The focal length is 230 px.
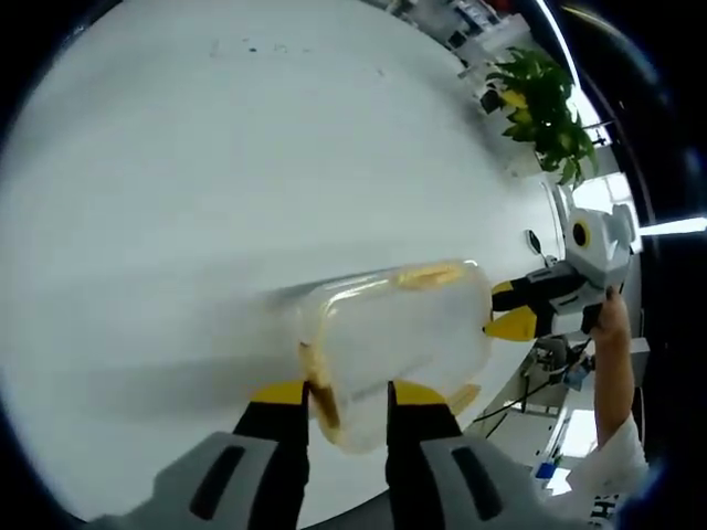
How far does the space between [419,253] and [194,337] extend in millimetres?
233

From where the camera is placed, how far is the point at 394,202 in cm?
24.5

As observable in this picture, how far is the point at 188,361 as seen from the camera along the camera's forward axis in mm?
130

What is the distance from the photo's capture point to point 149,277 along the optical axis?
0.12m

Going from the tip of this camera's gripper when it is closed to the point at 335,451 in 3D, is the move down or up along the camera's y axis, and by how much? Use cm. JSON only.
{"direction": "down", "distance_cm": 11.9}

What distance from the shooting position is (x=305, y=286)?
184 mm

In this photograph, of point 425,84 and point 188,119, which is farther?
point 425,84

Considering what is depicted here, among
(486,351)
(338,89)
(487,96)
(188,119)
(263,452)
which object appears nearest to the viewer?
(263,452)

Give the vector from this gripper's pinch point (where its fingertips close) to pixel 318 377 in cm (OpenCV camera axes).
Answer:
(-1.2, -0.2, -2.3)

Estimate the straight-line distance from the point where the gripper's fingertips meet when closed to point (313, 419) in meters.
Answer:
0.09

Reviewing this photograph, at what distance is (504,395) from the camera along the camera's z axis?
1.84 metres

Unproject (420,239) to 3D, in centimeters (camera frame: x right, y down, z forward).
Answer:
(8.2, -4.0, 25.8)

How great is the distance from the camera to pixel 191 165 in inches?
5.64

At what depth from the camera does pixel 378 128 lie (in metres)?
0.25

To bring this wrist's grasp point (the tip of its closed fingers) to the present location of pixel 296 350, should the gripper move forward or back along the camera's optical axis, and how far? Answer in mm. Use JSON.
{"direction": "forward", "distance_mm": 49}

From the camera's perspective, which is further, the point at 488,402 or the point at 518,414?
the point at 518,414

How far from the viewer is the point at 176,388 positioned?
12.1 centimetres

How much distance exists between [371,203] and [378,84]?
0.23 meters

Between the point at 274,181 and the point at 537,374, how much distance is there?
334.9 centimetres

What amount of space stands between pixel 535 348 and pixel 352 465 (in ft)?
9.79

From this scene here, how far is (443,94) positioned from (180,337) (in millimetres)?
623

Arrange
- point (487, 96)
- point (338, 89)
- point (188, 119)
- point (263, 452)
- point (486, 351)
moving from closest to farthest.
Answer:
point (263, 452), point (188, 119), point (486, 351), point (338, 89), point (487, 96)

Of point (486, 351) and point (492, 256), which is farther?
point (492, 256)

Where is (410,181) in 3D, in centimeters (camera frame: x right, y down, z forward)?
(7.5, -11.3, 26.3)

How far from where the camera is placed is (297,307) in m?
0.18

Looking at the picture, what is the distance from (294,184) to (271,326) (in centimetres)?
11.9

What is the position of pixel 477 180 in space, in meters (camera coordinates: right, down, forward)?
(0.245, -0.178, 0.370)
